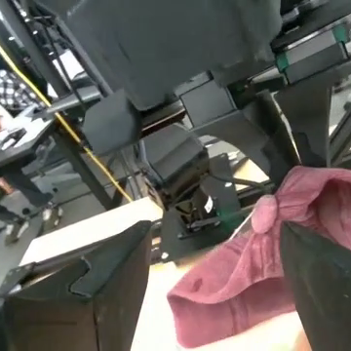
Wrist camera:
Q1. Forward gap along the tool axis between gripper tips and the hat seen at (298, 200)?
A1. 3.9 centimeters

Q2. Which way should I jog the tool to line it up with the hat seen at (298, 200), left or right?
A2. right

